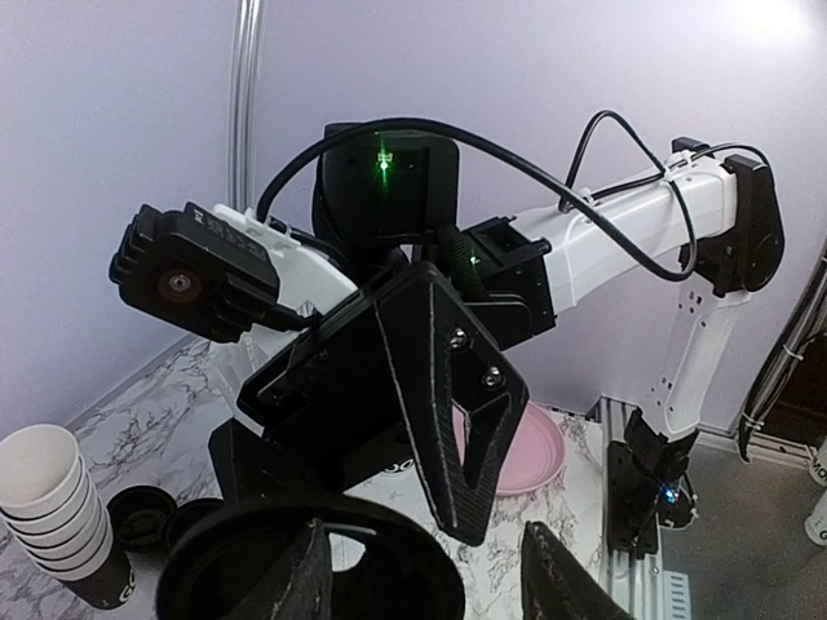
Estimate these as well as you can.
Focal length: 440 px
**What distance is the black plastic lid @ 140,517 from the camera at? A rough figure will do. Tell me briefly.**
Somewhere near 0.39 m.

